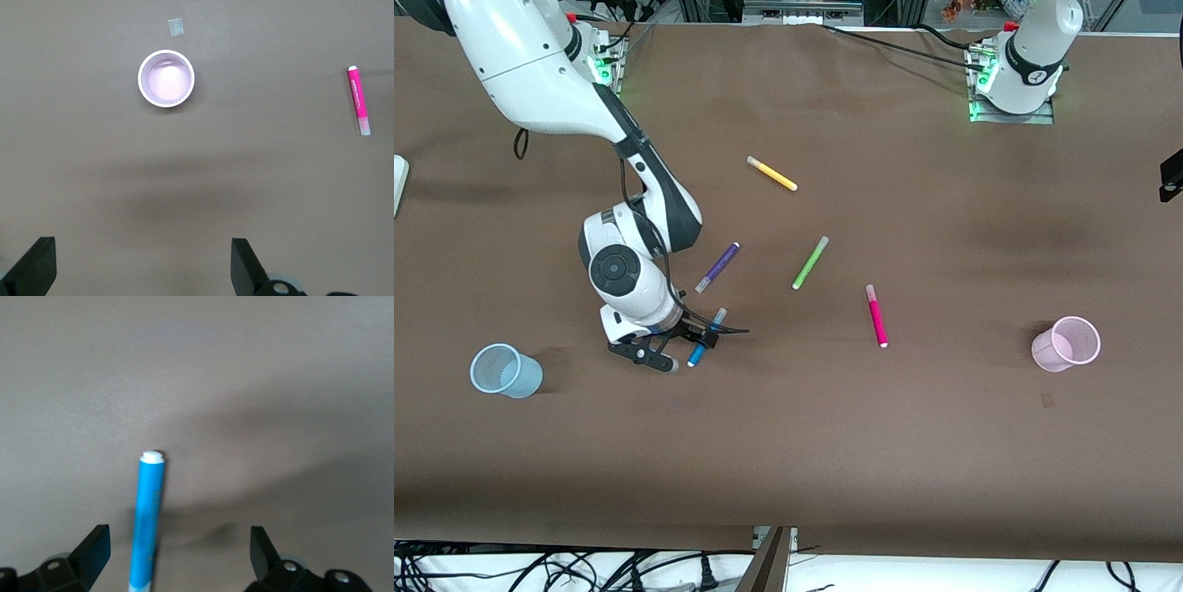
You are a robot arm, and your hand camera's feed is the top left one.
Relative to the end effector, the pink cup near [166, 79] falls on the right.
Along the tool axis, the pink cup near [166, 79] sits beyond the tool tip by 0.41 m.
